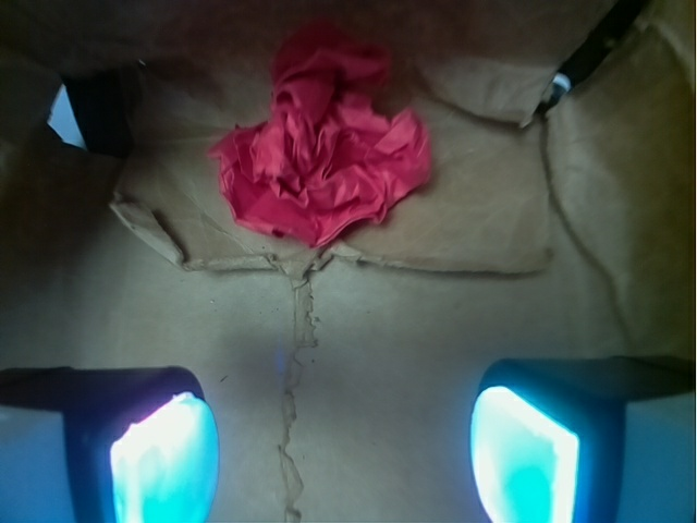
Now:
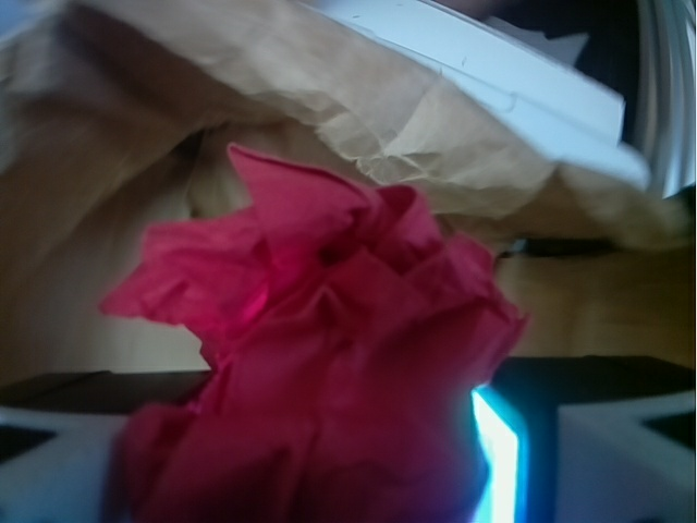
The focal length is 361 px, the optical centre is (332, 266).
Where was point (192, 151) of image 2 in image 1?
[124, 148]
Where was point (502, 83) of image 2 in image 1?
out of view
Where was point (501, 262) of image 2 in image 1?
[553, 114]
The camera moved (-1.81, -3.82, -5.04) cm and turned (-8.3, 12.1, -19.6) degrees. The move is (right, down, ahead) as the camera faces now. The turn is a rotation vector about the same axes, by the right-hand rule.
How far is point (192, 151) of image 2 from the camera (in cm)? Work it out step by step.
In image 1: (124, 148)
Lens distortion: too large to triangulate
Estimated depth ~ 15.3 cm
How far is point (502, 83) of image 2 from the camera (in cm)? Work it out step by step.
In image 1: out of view, so can't triangulate
Estimated depth ~ 19.3 cm
